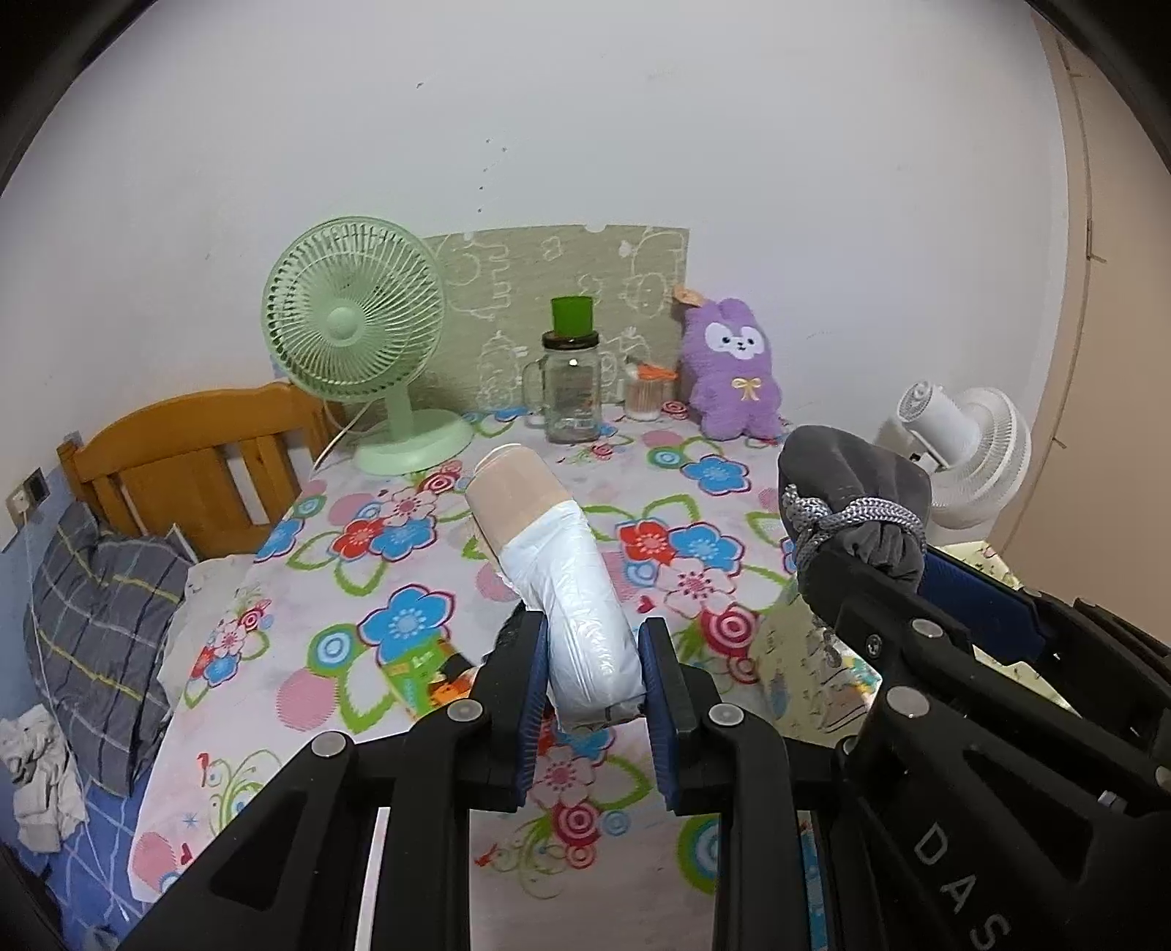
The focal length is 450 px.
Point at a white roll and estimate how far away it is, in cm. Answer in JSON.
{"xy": [578, 622], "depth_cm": 11.2}
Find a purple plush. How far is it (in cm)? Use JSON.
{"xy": [732, 366], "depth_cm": 57.4}
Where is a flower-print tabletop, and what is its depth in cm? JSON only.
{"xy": [410, 556], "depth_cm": 41.2}
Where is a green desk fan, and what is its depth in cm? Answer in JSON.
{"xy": [358, 329], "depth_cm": 39.3}
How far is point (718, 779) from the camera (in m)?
0.065
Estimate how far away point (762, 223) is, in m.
0.561
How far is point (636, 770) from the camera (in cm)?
24.3
